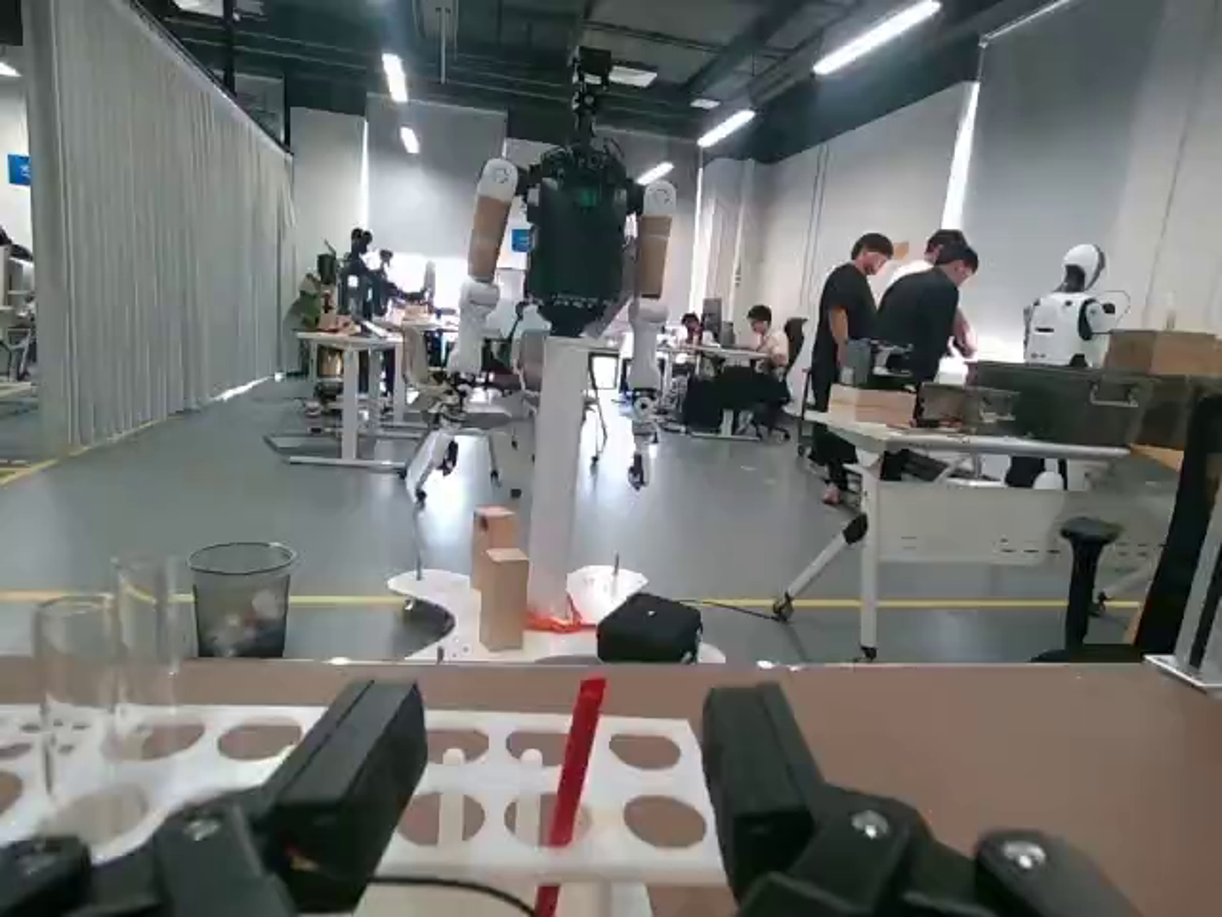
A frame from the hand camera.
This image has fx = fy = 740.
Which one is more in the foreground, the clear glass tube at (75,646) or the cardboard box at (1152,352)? the clear glass tube
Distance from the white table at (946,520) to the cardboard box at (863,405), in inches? about 17.3in
